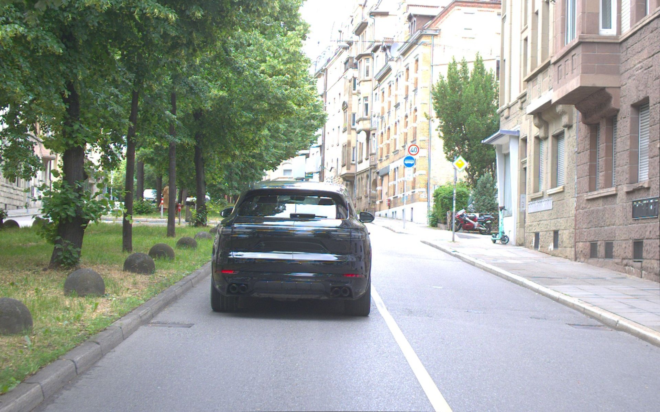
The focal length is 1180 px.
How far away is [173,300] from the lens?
15057 millimetres

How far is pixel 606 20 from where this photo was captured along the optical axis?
24968mm

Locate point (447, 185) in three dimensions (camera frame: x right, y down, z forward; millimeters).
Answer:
(6519, -877, 64309)

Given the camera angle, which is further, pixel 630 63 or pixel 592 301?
pixel 630 63

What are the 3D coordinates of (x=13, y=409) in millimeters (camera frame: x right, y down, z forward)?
(-1987, 1303, 7438)

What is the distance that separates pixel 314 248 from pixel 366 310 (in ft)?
3.67

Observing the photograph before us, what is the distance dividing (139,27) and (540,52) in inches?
677

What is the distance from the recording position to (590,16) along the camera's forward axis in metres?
25.3

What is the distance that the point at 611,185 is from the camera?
87.0 ft

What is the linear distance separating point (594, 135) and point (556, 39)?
4.03 meters

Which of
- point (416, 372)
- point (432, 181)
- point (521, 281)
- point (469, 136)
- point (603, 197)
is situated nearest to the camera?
point (416, 372)

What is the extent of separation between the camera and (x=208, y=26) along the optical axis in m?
17.9

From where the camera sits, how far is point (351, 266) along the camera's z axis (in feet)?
44.0

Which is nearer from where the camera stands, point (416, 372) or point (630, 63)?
point (416, 372)

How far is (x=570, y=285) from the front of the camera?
21.3 m

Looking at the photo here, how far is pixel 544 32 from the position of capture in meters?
32.8

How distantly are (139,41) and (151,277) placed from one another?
3.57 metres

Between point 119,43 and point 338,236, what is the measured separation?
18.4 feet

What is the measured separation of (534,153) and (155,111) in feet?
51.7

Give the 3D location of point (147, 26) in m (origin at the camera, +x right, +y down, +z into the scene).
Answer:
(-2.67, -2.58, 17.45)

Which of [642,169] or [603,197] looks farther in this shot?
[603,197]

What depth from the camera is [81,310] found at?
1273 centimetres

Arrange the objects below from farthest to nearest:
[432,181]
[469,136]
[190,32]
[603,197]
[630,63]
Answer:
[432,181], [469,136], [603,197], [630,63], [190,32]
